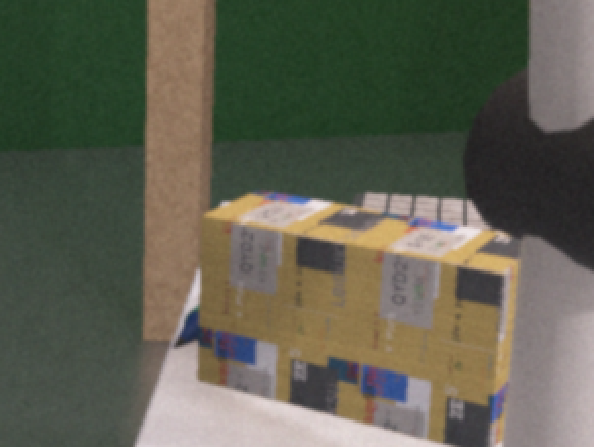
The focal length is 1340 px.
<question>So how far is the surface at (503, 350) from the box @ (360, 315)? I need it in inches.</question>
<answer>2.8</answer>
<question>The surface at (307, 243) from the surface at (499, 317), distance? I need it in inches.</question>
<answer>4.0</answer>
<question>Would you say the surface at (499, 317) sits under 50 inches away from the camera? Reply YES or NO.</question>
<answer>YES</answer>
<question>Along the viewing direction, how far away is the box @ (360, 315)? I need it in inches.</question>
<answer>26.0</answer>
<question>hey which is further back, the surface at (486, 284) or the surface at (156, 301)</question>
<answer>surface at (156, 301)</answer>
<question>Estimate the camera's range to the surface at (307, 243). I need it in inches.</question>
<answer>26.1</answer>
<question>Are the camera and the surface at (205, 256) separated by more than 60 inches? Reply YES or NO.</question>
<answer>NO</answer>
